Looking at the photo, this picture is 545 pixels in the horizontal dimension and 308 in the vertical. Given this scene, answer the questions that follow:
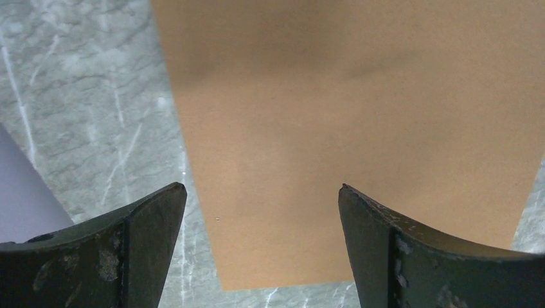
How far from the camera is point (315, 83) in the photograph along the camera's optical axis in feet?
0.695

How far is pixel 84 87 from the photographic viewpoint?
21.0cm

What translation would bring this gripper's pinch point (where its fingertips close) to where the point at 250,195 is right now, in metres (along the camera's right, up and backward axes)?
(-0.013, -0.019, -0.105)

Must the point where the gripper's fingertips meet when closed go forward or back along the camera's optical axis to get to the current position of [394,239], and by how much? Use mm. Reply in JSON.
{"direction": "back", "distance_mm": 68}

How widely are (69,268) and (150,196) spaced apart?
0.178 feet

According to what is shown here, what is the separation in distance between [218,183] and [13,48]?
0.587 feet

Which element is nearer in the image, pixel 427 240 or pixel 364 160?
pixel 427 240

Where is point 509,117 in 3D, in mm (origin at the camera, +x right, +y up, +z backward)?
(196, 32, -226)

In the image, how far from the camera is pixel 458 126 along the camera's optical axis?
0.750 feet

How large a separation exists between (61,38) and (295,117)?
0.179 meters

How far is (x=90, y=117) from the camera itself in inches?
8.66

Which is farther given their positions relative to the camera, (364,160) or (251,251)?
(251,251)

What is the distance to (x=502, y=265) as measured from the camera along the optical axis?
4.4 centimetres

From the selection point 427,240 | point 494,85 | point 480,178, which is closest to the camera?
point 427,240

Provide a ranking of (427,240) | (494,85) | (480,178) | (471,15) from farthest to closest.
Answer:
(480,178) > (494,85) > (471,15) > (427,240)

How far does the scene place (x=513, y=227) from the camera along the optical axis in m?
0.276

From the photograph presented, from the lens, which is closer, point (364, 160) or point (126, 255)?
point (126, 255)

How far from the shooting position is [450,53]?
0.667 feet

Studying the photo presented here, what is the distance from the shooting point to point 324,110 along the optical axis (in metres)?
0.221

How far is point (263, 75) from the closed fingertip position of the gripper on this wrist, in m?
0.098

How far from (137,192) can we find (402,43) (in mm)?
252

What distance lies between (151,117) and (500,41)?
269 mm

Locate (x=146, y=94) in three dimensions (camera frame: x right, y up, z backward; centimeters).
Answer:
(-9.7, 4.7, -21.3)

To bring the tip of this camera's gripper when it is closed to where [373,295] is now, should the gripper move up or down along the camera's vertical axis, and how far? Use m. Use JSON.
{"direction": "down", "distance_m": 0.032}

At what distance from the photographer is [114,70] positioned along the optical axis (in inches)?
8.07

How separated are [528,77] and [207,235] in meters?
0.303

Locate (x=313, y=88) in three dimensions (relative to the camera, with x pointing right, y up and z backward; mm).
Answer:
(32, 52, -213)
